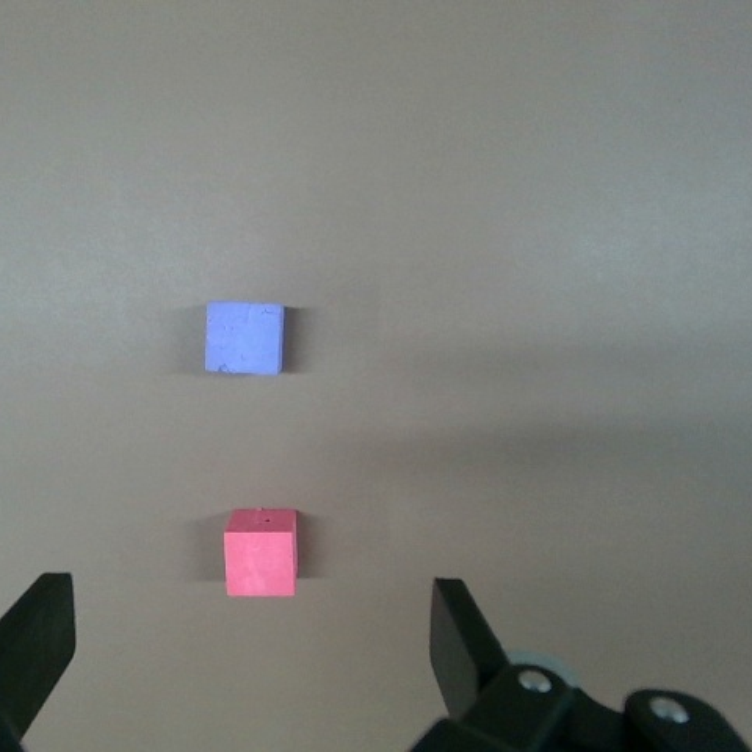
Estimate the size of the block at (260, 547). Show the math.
Actual size ≈ 7.6 cm
Opposite edges: (260, 509), (260, 596)
Apparent size = 596 - 509 = 87 px
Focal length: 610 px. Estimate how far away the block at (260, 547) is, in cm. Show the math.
Distance from the camera = focal length × actual size / apparent size = 610 × 7.6 / 87 = 53.3 cm
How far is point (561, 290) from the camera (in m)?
0.545
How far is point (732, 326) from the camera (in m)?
0.542
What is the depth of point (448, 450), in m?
0.567
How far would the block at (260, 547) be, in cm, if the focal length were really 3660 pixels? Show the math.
Distance from the camera = focal length × actual size / apparent size = 3660 × 7.6 / 87 = 319.7 cm
